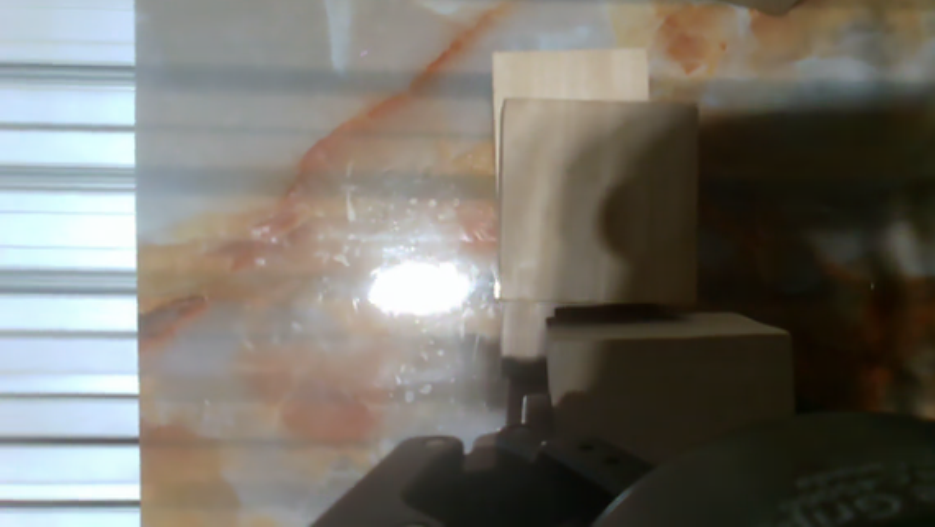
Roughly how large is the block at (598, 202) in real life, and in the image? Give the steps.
Actual span ≈ 5.9 cm
Opposite edges: (597, 303), (600, 103)
Span in pixels = sqrt((600 - 597)^2 + (303 - 103)^2) = 200 px
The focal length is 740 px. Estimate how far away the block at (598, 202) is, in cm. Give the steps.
Distance from the camera = focal length * actual span / span in pixels = 740 * 5.9 / 200 = 21.8 cm
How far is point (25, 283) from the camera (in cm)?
32.1
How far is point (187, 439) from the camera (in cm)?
32.2
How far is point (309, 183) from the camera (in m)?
0.328
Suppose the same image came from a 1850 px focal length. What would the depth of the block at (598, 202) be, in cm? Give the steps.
Distance from the camera = focal length * actual span / span in pixels = 1850 * 5.9 / 200 = 54.6 cm
